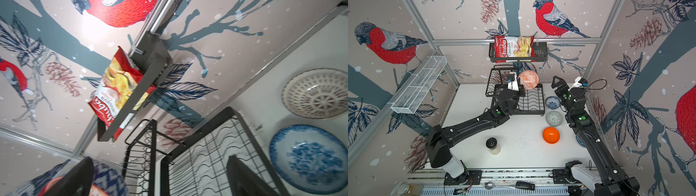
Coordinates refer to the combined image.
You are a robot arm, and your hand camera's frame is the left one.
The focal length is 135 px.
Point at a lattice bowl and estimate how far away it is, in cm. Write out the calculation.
Location: (318, 94)
Edge pixels: (317, 68), (317, 118)
Size in pixels = 118 − 68 = 50 px
Actual size ≈ 10.7 cm
Depth = focal length × actual size ÷ size in pixels = 135 × 10.7 ÷ 50 = 28.9 cm
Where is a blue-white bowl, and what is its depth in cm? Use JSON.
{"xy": [309, 158], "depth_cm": 28.8}
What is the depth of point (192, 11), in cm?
42.3
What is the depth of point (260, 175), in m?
0.333
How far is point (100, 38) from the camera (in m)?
0.477
